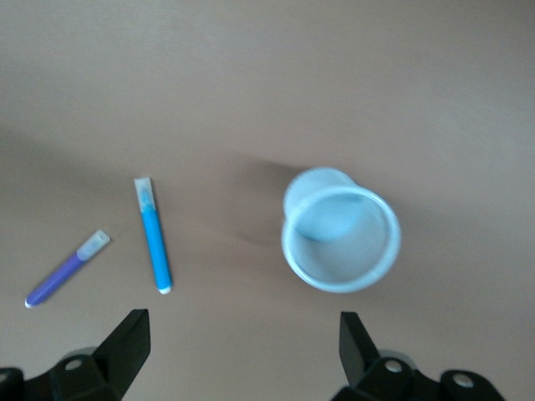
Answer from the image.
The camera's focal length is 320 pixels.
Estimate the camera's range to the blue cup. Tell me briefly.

I'd estimate 35.0 cm.

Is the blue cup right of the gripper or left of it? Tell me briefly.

Right.

